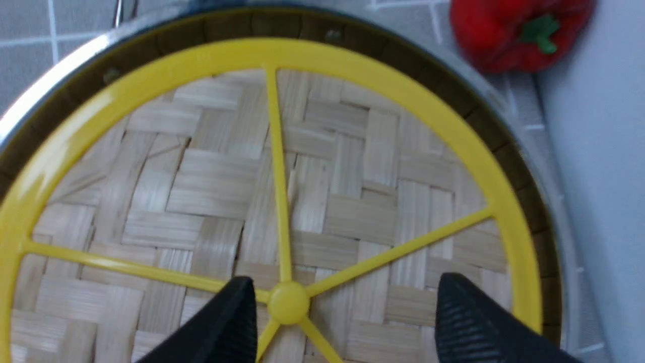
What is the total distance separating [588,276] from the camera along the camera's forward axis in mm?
277

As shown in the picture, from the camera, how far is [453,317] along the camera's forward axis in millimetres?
99

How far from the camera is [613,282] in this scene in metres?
0.260
